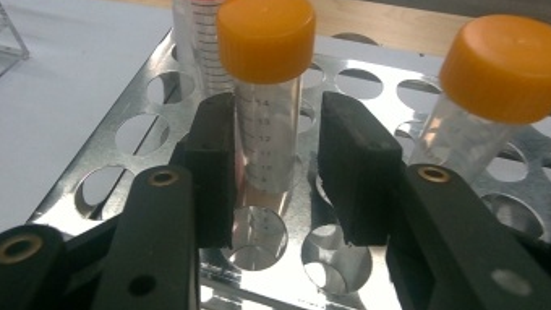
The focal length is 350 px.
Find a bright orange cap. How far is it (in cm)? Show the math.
Location: (266, 17)
Endpoints: (217, 35), (313, 35)
Size in pixels = 313 - 217 = 96 px
Real size: about 1.9 cm
Distance from the camera = focal length * real size / size in pixels = 350 * 1.9 / 96 = 6.9 cm
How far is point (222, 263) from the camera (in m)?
0.08
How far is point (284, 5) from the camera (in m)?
0.07
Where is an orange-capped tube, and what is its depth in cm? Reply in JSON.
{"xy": [511, 67], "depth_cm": 6.1}
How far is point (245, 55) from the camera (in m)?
0.07
